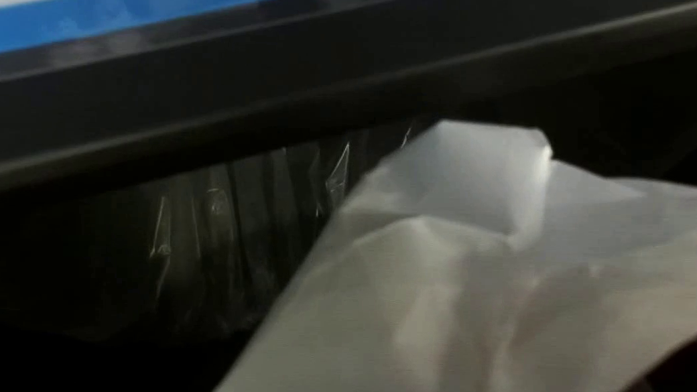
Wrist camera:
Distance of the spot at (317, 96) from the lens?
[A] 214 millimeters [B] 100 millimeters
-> B
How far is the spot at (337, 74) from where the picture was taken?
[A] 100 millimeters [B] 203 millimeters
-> A
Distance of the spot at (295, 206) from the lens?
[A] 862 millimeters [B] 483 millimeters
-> B
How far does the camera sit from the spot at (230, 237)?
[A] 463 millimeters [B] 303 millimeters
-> A
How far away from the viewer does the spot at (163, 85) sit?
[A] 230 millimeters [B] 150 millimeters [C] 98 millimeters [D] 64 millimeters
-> C
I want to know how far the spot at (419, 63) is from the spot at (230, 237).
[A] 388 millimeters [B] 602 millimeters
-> A
